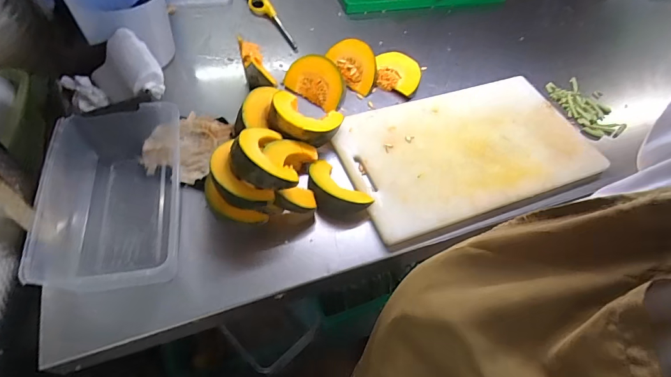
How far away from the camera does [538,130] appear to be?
2.310ft

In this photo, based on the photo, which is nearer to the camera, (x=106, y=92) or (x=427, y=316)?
(x=427, y=316)

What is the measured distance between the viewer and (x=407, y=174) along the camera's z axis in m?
0.619

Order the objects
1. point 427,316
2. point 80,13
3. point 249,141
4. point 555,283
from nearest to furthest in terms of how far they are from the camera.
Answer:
point 555,283, point 427,316, point 249,141, point 80,13

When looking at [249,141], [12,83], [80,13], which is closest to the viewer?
[249,141]

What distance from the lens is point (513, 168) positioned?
64.5 centimetres

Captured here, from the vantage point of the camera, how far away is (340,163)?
2.071 ft

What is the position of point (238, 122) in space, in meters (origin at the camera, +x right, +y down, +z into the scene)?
(-0.165, -0.113, 0.646)

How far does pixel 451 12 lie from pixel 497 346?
3.230ft

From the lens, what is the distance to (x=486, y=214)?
0.594m

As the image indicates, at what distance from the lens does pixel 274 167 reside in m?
0.491

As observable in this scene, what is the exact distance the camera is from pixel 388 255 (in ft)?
1.776

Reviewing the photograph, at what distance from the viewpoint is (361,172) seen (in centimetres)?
62.8

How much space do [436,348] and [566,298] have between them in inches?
3.33

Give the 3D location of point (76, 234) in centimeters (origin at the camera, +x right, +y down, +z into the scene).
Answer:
(-36.0, 6.3, 52.4)

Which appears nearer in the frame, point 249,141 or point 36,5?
point 249,141

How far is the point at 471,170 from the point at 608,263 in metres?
0.462

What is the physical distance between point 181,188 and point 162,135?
0.115 m

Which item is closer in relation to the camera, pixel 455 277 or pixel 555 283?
pixel 555 283

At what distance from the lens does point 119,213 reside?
53.0 cm

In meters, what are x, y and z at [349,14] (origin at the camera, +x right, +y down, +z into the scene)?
(0.035, -0.426, 0.924)

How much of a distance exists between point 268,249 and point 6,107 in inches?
21.91

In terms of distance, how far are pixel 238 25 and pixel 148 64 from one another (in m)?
0.340
